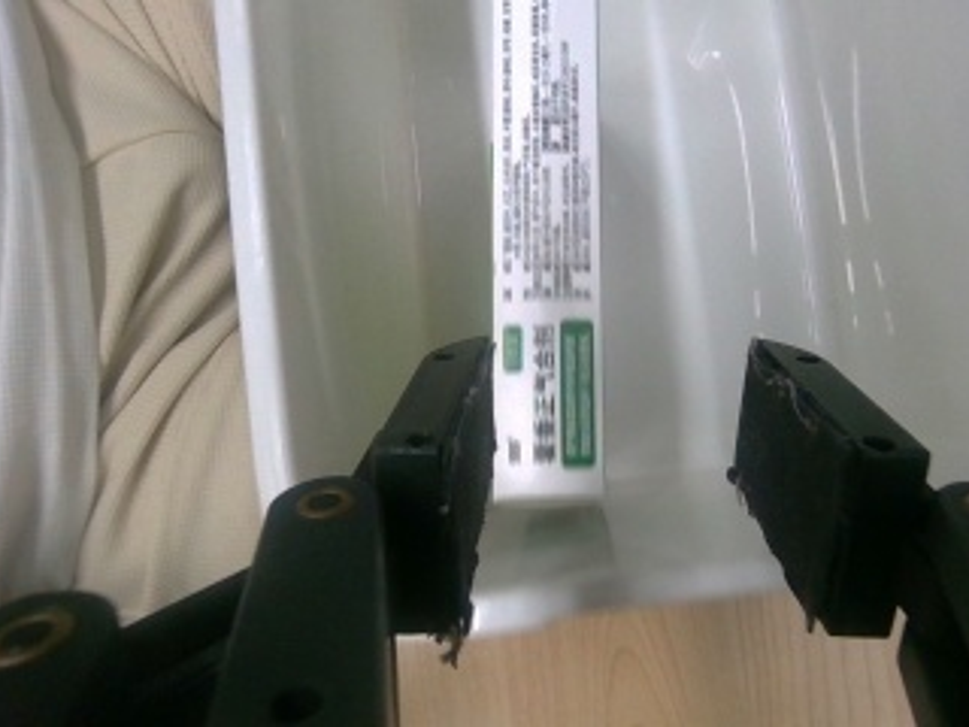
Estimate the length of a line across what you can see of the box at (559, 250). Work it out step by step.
True size ≈ 2.3 cm
Edges: (495, 251), (598, 250)
Size in pixels = √((598 − 495)² + (251 − 250)²) = 103 px
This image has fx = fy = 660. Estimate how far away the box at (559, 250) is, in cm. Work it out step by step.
Depth = focal length × true size / size in pixels = 660 × 2.3 / 103 = 14.7 cm
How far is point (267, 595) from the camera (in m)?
0.06
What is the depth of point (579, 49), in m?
0.15
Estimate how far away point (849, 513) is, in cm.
7.4
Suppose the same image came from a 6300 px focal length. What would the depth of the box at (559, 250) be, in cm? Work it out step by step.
Depth = focal length × true size / size in pixels = 6300 × 2.3 / 103 = 140.7 cm
